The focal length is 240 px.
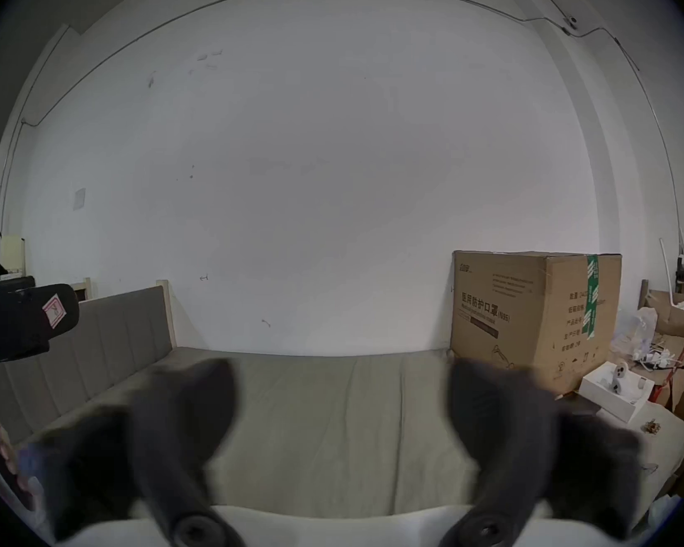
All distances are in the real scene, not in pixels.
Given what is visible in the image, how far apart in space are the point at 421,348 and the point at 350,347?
35.9cm

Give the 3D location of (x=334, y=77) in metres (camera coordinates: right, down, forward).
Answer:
(-0.035, -1.034, 0.961)

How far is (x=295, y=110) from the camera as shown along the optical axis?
98.7cm

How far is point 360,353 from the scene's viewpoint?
111.4 cm

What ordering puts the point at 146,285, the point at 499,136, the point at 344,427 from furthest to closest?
the point at 146,285 > the point at 499,136 > the point at 344,427

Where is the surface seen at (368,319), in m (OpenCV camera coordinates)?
(0.127, 0.217, 1.099)

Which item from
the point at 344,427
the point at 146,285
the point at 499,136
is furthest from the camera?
the point at 146,285

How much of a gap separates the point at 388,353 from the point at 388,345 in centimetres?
4.3

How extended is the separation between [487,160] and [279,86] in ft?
3.895

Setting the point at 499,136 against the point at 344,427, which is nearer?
the point at 344,427

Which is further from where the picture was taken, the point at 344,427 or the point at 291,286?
the point at 291,286

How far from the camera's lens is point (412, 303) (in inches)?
43.04

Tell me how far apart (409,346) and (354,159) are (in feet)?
3.106

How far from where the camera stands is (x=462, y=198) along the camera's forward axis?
1.032 meters

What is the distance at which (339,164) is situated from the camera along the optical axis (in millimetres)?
1021

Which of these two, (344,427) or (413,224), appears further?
(413,224)

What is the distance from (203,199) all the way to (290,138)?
54.4 cm

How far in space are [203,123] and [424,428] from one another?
167.7cm

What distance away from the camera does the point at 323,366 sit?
3.238ft

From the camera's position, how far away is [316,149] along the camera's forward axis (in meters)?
1.012

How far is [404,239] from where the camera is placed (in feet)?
3.481

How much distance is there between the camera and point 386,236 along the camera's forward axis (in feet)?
3.476

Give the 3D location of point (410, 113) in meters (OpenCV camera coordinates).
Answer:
(0.350, -0.807, 0.980)
